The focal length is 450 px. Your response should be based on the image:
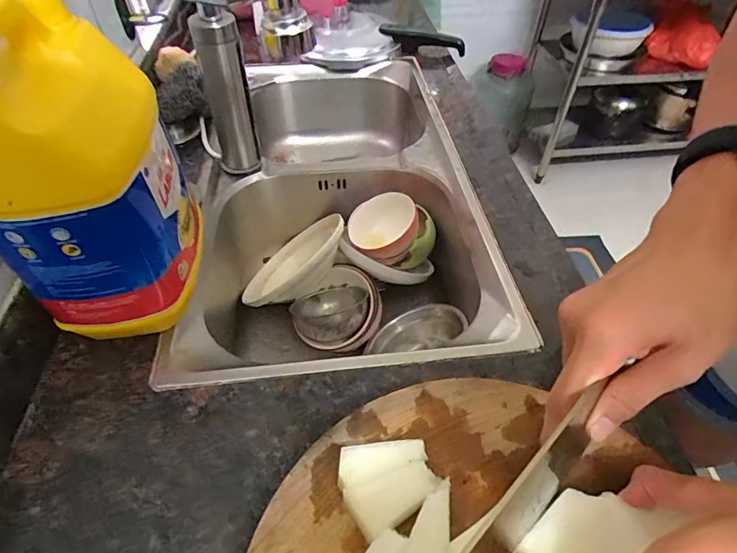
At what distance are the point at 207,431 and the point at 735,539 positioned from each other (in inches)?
14.57

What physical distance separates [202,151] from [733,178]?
0.671 meters

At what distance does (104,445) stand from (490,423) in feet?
1.097

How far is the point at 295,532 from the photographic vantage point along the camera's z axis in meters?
0.309

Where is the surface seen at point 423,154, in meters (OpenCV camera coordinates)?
(0.090, -0.197, 0.718)

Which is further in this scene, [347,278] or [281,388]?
[347,278]

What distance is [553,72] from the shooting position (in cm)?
200.3

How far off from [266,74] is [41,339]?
2.418 feet

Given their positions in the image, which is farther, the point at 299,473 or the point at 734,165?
the point at 299,473

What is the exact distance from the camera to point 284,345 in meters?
0.686

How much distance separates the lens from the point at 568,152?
2028mm

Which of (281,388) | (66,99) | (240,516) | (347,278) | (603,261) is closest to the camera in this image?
(66,99)

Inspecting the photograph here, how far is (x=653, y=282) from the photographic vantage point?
0.251 m

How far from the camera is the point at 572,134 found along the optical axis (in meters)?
2.033

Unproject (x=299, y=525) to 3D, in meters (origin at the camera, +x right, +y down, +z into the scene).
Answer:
(-0.048, 0.174, 0.311)

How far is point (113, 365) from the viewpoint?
44.6 cm

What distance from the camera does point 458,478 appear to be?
1.088 ft

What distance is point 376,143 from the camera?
1.014 metres

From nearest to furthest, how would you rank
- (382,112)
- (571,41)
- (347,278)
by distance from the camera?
(347,278) → (382,112) → (571,41)

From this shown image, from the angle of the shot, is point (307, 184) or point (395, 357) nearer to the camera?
point (395, 357)

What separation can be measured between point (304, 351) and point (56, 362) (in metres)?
0.324

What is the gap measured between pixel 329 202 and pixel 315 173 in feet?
0.196

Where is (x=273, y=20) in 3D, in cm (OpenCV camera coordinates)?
(-8.7, -23.4, 40.8)
